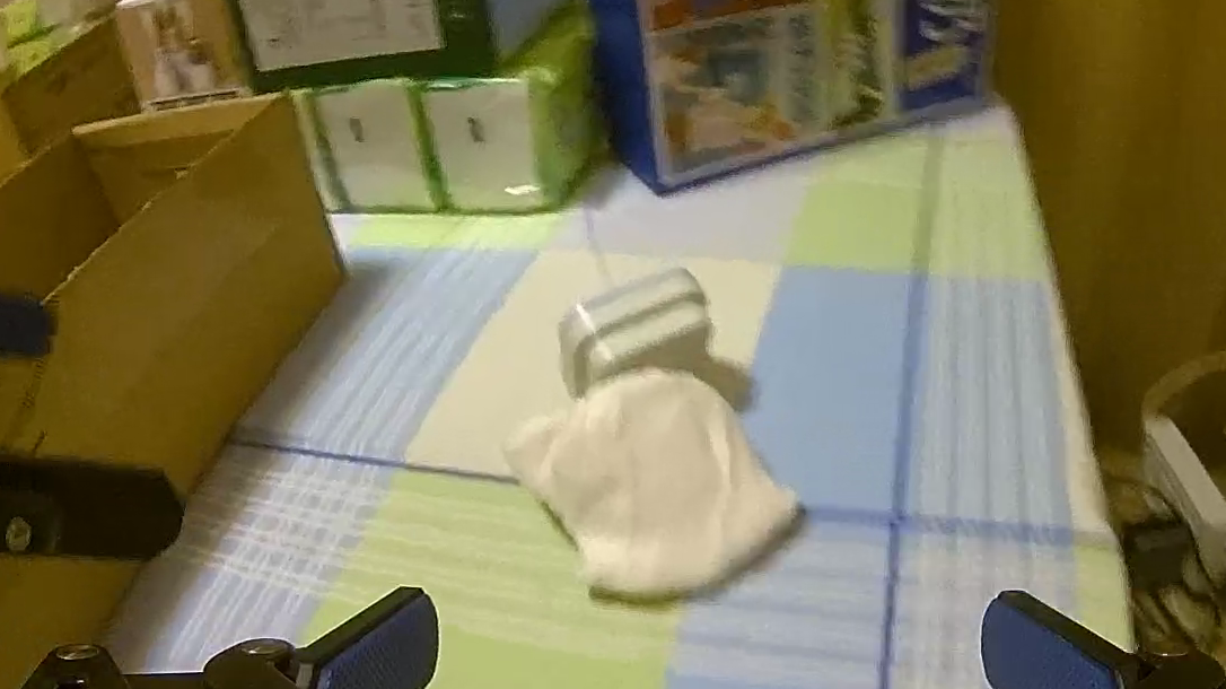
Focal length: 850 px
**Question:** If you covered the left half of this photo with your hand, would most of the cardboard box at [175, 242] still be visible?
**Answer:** No

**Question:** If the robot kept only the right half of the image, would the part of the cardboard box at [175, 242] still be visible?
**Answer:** No

